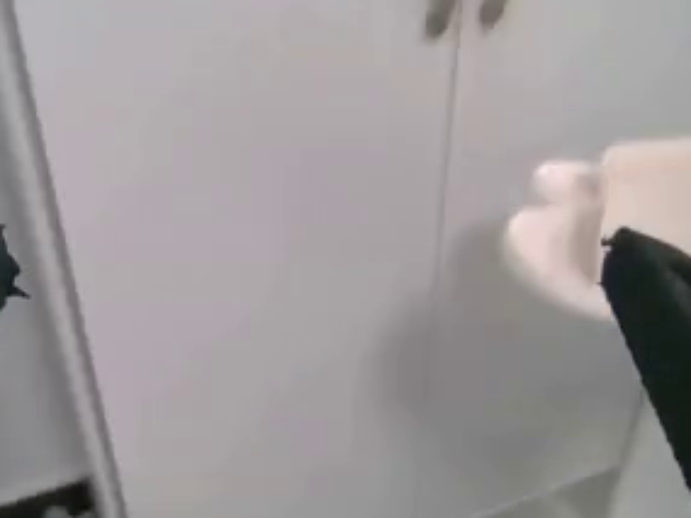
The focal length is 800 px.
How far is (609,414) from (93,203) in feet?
2.23

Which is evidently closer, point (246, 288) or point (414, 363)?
point (246, 288)

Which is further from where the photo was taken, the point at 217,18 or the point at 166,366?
the point at 166,366

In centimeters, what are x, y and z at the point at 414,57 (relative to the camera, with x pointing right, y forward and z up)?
(4.3, 53.4, 13.2)

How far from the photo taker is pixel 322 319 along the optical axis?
61.7cm

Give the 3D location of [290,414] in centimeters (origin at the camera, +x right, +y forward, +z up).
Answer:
(-4.8, 65.9, -12.9)

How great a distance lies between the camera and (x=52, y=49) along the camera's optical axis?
0.41 meters

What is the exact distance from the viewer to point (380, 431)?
734mm

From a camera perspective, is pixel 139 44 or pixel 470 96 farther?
pixel 470 96

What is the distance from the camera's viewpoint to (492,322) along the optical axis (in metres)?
0.73

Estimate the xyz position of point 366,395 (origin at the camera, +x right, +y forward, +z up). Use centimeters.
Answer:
(1.5, 69.5, -11.8)

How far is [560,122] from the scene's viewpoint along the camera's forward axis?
0.64m

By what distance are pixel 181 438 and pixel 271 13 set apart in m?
0.33

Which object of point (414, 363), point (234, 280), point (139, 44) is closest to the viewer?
point (139, 44)

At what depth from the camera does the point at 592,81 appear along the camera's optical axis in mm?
634

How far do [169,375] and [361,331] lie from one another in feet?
0.54

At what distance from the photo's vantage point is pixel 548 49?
59.5cm

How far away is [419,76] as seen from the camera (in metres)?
0.55

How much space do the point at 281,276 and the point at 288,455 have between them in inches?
7.69

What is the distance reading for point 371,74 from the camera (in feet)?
1.72

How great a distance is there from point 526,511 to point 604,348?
290 millimetres

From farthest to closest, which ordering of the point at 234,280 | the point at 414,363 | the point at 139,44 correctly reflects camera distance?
the point at 414,363
the point at 234,280
the point at 139,44

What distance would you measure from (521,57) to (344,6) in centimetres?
15.8
